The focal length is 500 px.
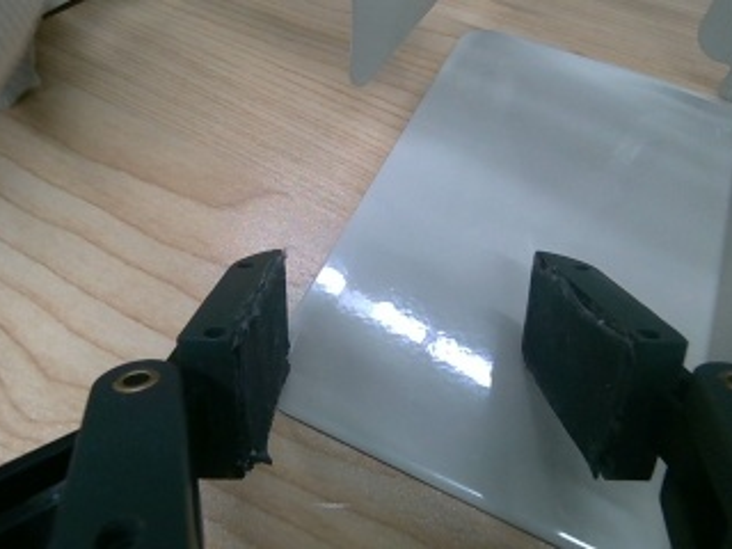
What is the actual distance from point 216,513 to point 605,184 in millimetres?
122

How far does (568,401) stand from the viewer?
0.08 meters

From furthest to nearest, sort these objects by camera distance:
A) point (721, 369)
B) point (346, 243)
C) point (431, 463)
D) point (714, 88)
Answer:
point (714, 88), point (346, 243), point (431, 463), point (721, 369)

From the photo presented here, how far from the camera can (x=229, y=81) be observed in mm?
153

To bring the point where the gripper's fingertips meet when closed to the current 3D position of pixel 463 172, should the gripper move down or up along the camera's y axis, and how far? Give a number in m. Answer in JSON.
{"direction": "up", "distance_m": 0.034}

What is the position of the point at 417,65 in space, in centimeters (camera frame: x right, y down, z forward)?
(1.6, -6.6, 15.7)

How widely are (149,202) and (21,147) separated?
0.147ft

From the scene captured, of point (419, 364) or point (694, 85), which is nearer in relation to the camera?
point (419, 364)

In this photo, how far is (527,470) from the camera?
98 mm

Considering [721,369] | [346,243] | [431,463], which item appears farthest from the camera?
[346,243]

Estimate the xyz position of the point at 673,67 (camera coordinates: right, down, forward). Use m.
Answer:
(0.098, -0.066, 0.157)

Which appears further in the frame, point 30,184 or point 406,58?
point 406,58

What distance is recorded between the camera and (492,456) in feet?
0.33

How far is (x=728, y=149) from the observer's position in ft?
0.46

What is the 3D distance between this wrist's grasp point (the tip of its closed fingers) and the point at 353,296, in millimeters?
13

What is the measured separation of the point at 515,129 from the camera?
5.63 inches

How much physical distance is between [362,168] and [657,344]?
0.296 feet

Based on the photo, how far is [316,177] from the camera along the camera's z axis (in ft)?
0.44

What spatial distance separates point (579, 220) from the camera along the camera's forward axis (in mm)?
127

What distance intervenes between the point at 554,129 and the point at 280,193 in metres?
0.08

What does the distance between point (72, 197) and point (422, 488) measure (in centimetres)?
11.3

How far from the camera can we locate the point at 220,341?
0.213 feet

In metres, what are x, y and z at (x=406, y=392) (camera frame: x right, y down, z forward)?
(0.009, 0.025, 0.106)

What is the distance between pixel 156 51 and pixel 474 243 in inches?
4.72

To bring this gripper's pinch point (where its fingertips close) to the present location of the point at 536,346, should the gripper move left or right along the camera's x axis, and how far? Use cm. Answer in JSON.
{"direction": "right", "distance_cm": 2.3}

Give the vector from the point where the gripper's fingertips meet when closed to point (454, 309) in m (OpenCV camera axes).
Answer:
(0.011, 0.002, 0.003)
